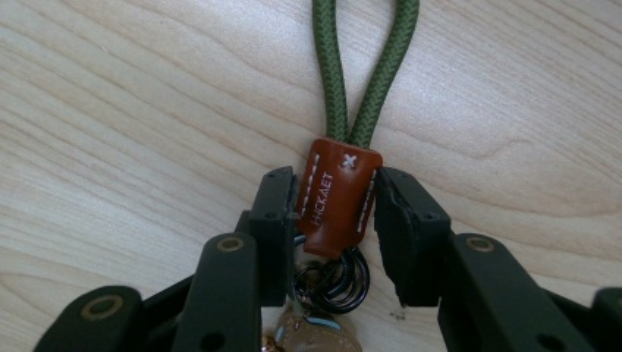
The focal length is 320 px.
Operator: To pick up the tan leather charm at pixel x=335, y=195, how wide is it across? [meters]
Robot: about 0.020 m
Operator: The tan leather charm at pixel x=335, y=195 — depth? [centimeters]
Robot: about 8.7 cm
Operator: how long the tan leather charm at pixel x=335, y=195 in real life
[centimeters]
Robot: about 3.1 cm
